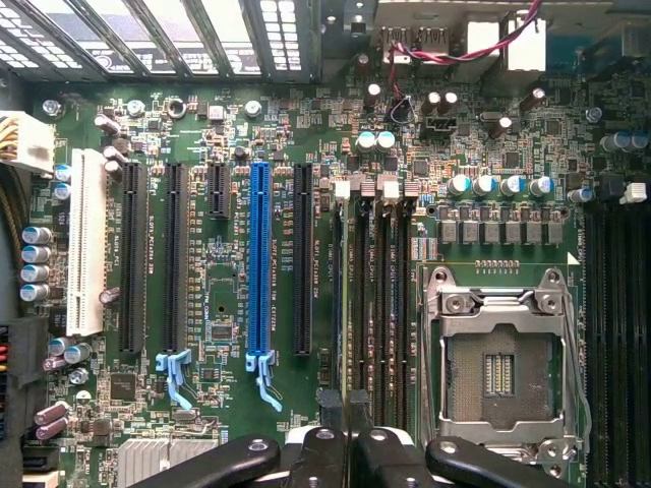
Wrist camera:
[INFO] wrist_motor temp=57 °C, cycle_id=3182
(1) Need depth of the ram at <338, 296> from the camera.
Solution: 19.4cm.
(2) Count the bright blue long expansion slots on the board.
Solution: There is one bright blue long expansion slot.
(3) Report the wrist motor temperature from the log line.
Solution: The wrist motor temperature is 57 °C.
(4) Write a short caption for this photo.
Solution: A robot gripper hovers over a green motherboard inside an open computer case.
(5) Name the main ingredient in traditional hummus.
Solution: Chickpeas
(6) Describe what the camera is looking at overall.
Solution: The view looks down on a green computer motherboard inside a metal case, with expansion slots on the left, memory slots near the middle and a processor socket on the right. Many small capacitors and chips are spread across the board. A black gripper reaches in from the bottom edge.
